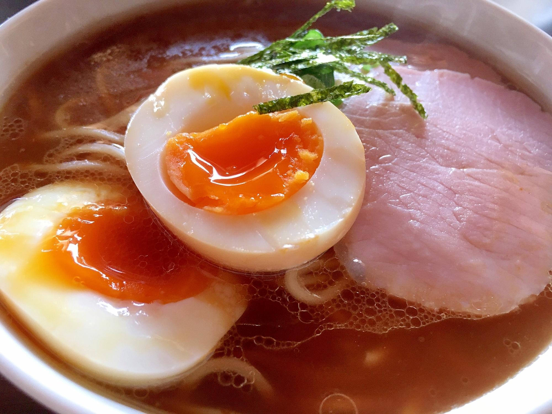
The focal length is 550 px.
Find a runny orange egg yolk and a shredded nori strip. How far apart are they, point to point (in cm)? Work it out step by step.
Runny orange egg yolk: pixel (124, 256), depth ≈ 11.6 cm
Shredded nori strip: pixel (313, 97), depth ≈ 11.6 cm
Difference in the image plane ≈ 5.3 cm
Depth difference = 11.6 - 11.6 = 0.0 cm
Straight-line distance = √(difference in the image plane² + depth difference²) = √(5.3² + 0.0²) = 5.3 cm
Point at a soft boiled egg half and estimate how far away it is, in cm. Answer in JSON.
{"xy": [245, 167], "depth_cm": 11.3}
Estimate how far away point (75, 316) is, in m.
0.10
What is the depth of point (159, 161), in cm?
11.3
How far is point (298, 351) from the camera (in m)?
0.12
